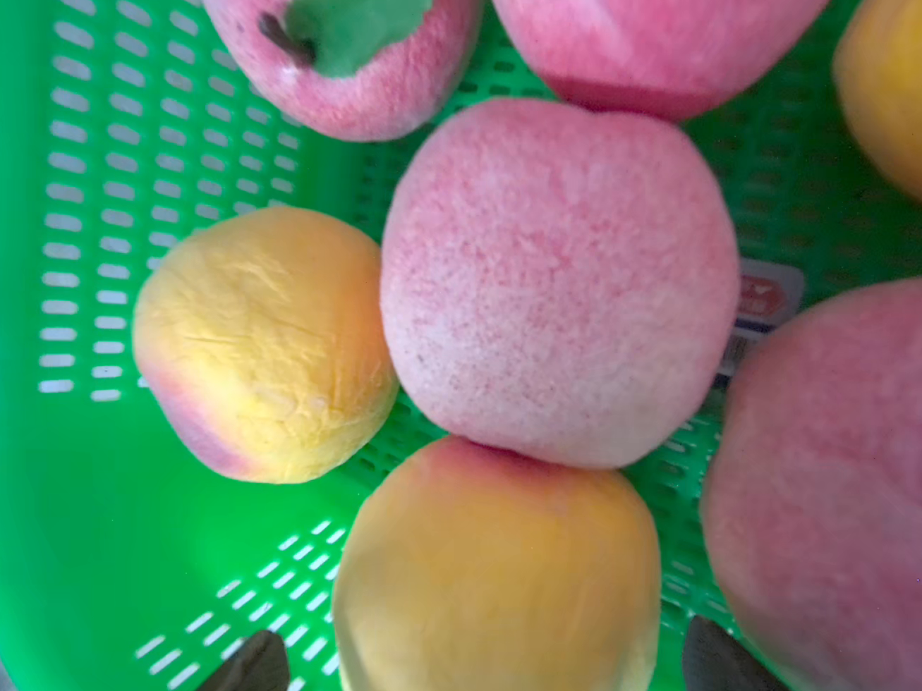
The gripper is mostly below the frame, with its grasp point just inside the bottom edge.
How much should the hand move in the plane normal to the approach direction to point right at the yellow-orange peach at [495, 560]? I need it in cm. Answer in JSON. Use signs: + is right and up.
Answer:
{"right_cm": 0.2, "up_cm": 2.2}
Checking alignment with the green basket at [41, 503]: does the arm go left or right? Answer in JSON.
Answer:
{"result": "left"}
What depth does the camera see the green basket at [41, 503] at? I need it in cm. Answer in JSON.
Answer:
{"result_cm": 13.4}
